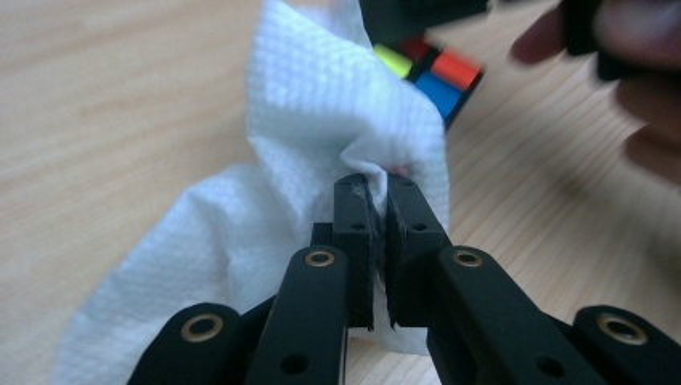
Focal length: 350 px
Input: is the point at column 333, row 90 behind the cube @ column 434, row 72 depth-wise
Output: No.
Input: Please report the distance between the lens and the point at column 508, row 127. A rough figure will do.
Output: 19cm.
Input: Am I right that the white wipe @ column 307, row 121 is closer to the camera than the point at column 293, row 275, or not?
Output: No.
